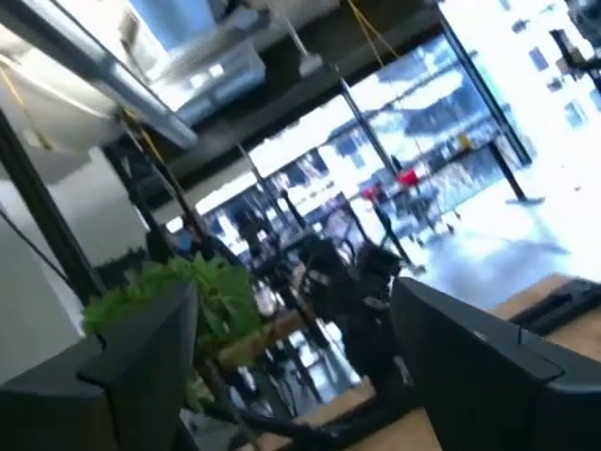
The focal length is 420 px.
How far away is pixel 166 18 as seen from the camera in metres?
2.756

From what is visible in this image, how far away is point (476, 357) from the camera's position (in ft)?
0.246

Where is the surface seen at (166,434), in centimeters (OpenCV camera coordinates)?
(-2.6, 4.0, 7.8)

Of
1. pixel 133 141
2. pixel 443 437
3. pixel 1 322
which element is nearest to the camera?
pixel 443 437

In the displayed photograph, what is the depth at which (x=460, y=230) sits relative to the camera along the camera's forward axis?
168.59 inches

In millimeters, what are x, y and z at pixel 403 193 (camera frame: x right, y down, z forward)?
(977, -308, 4145)

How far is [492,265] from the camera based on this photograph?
3178mm

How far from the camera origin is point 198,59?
3.367m

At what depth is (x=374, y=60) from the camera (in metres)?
4.168

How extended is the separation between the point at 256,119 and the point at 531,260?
2660 millimetres

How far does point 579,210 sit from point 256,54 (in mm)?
2891

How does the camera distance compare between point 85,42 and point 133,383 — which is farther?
point 85,42

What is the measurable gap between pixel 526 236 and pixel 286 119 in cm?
234.0

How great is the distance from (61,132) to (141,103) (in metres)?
0.942

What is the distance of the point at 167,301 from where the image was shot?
3.40 inches

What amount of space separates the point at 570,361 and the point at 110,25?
3443 millimetres

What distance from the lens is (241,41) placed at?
11.369 feet

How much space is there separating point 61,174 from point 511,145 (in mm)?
4200

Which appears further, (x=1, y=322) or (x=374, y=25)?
(x=374, y=25)

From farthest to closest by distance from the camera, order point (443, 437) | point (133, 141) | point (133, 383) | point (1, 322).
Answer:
point (133, 141) → point (1, 322) → point (443, 437) → point (133, 383)

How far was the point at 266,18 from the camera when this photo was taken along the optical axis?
330.6 cm

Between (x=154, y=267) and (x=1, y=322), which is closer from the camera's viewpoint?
(x=154, y=267)

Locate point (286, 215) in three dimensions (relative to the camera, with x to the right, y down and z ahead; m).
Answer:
(-0.149, -0.098, 4.172)
